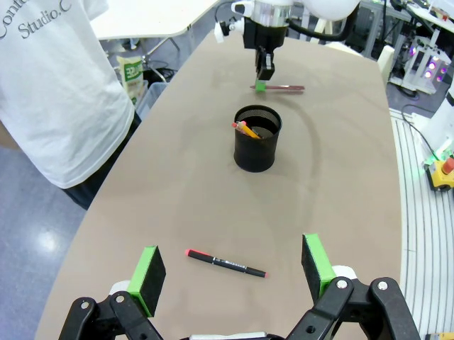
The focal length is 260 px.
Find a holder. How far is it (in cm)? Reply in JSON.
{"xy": [257, 138], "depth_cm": 41.6}
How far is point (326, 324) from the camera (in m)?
0.074
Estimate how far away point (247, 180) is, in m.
0.487
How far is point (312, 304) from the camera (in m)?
0.359
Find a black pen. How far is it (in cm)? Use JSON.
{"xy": [227, 263], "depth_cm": 39.3}
